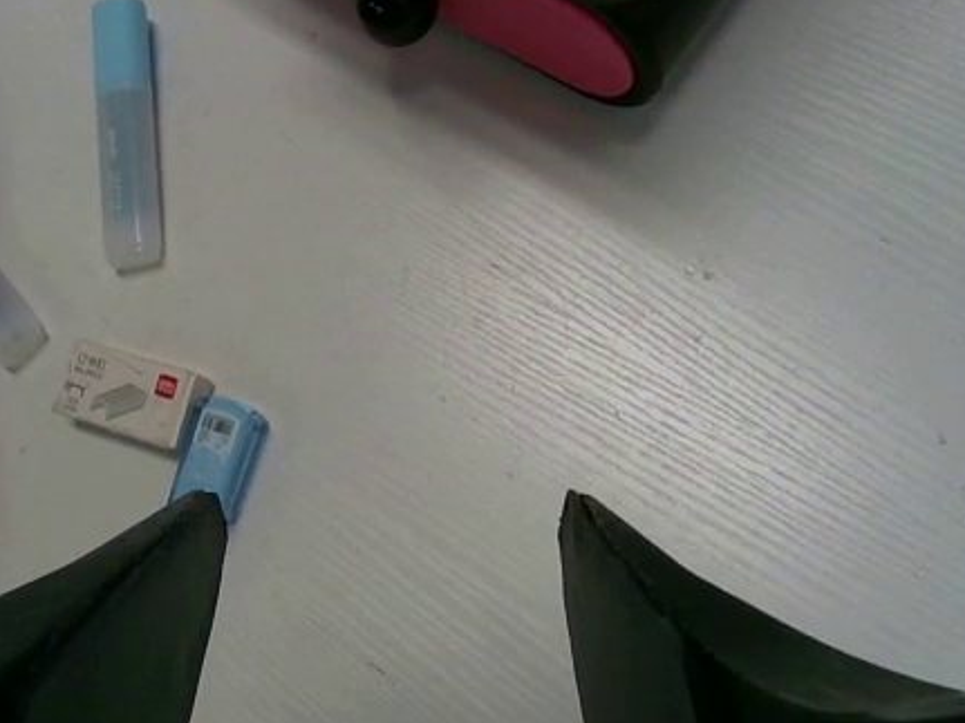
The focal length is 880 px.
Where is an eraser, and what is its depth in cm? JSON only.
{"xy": [122, 392], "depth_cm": 33.1}
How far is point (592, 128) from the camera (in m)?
0.322
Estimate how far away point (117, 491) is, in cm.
34.0
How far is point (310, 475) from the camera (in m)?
0.323
